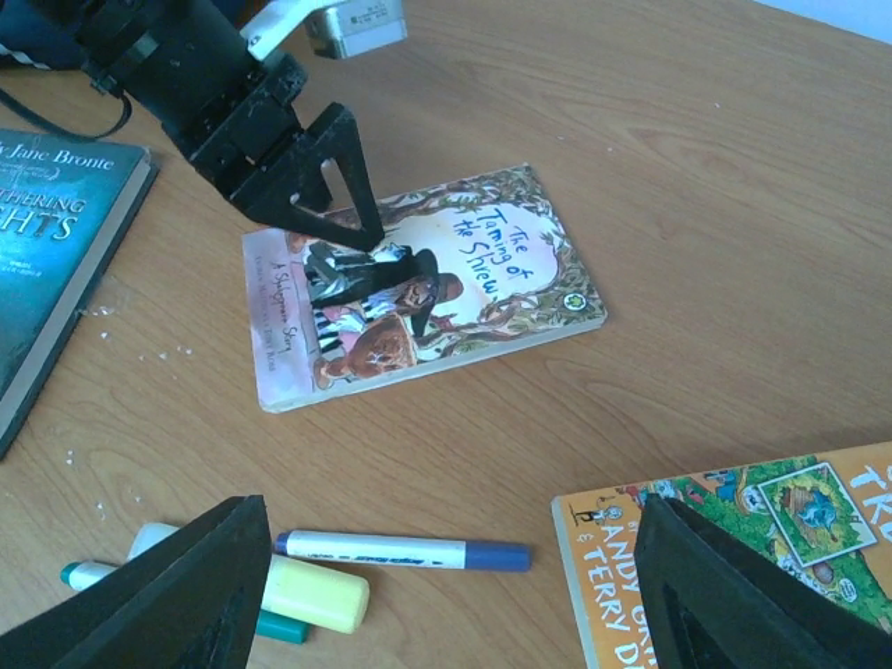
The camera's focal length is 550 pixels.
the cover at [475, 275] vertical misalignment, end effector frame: 4.1 cm down.
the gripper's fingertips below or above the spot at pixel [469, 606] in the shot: Above.
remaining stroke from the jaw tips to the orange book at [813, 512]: 12.3 cm.
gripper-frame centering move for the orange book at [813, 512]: 16.8 cm to the right / 11.3 cm down.
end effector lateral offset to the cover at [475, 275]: 1.2 cm to the right.
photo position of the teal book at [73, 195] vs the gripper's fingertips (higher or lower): Higher.
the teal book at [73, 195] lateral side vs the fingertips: Left.
